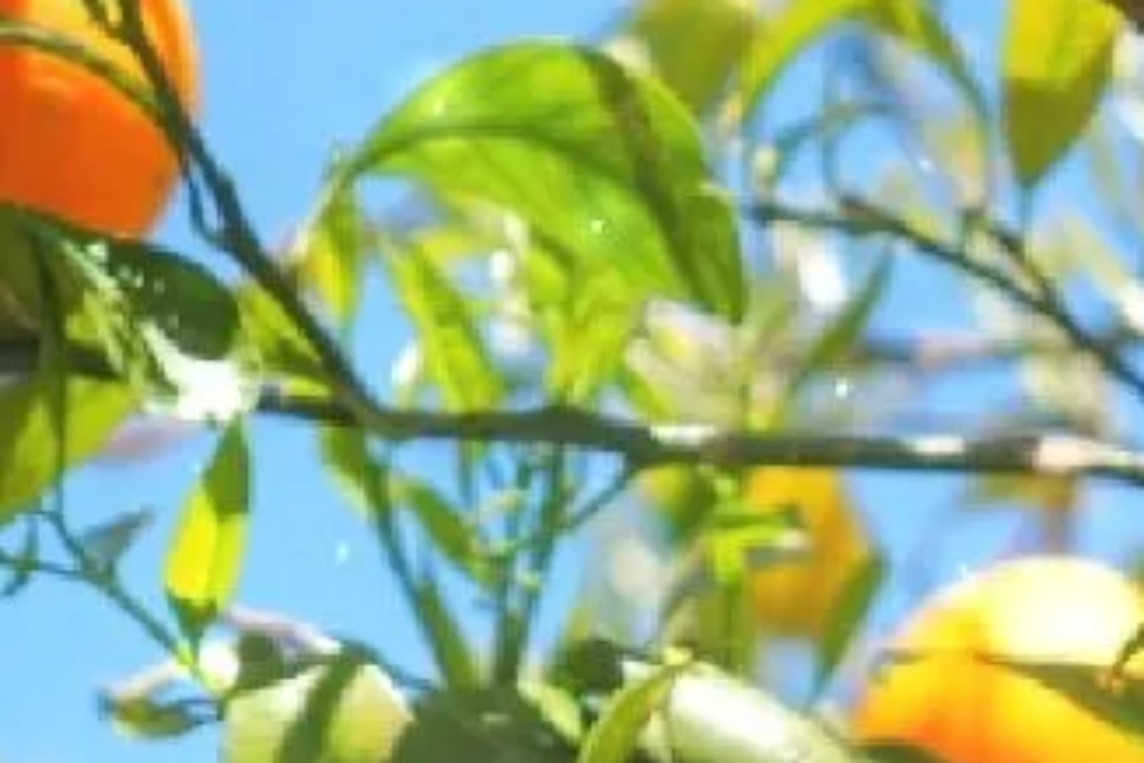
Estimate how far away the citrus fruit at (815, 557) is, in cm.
151.1
